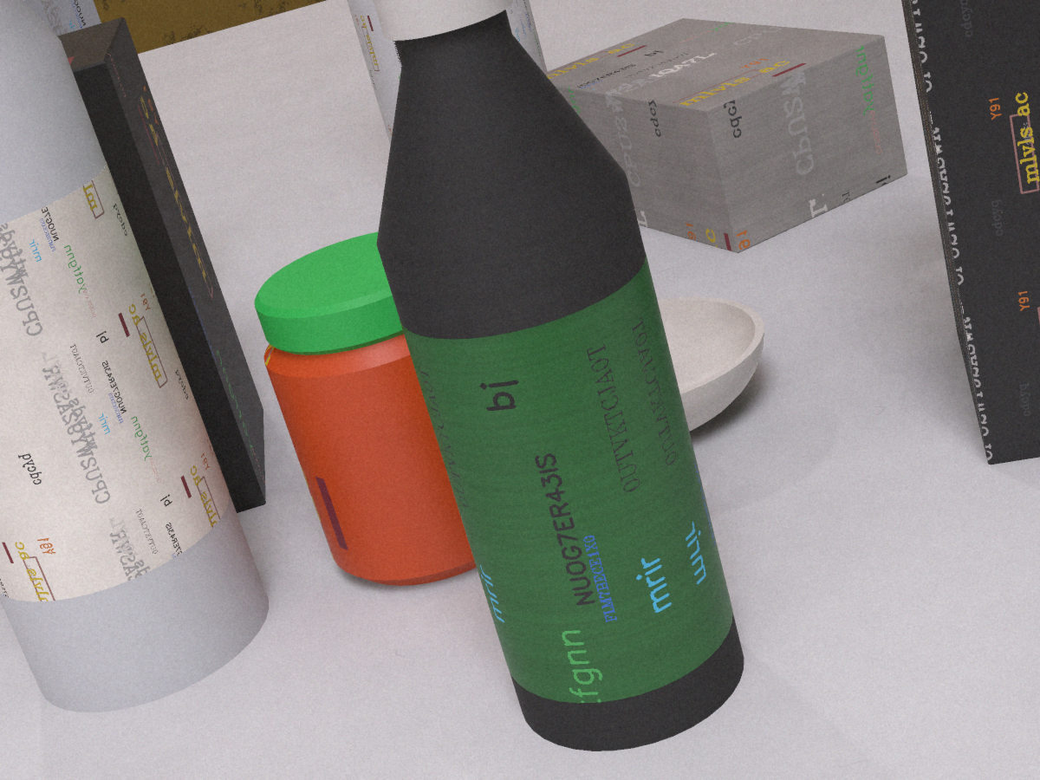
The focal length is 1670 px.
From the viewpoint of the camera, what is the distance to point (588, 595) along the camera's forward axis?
1.307 ft

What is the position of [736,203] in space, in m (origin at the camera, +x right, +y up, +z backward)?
(0.091, 0.079, -0.703)

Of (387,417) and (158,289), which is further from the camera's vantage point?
(158,289)

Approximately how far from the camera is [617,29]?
1.169m

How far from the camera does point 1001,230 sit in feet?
1.523

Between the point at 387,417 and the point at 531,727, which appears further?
the point at 387,417

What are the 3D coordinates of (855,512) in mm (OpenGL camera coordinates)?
(99, -36, -492)

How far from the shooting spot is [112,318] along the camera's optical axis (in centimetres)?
46.7

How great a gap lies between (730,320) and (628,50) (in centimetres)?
26.4

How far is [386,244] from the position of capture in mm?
381

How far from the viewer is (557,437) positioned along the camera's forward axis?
0.382 meters

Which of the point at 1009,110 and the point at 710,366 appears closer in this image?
the point at 1009,110

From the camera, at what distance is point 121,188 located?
1.817ft

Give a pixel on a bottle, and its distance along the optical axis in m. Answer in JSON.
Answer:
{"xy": [550, 387], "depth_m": 0.377}

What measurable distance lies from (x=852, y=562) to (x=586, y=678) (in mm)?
99

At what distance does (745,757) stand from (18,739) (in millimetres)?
226

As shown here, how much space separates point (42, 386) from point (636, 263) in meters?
0.177

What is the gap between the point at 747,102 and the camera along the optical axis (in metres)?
0.693
